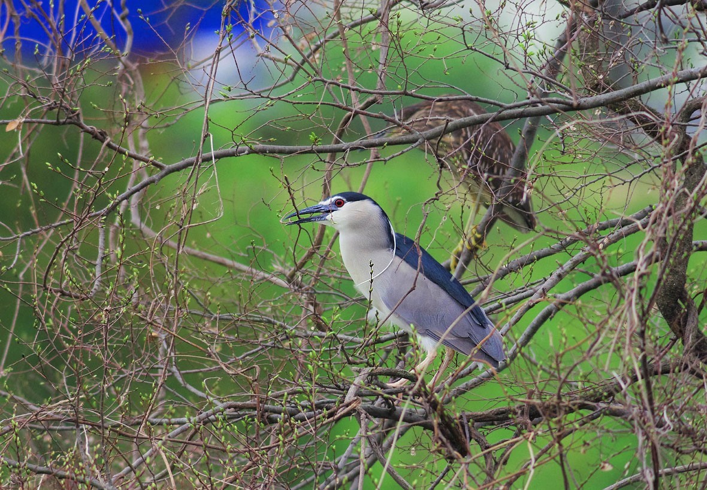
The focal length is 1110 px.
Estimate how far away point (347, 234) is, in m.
2.020
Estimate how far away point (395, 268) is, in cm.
200.6
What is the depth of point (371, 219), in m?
2.004
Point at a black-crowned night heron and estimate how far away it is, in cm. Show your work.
Pixel: (407, 283)
Edges: (324, 200), (498, 365)
Size in pixels = sqrt((498 - 324)**2 + (365 - 200)**2) = 240 px
Physical size ~ 42.8 cm
Depth = focal length * physical size / size in pixels = 1110 * 42.8 / 240 = 197.9 cm
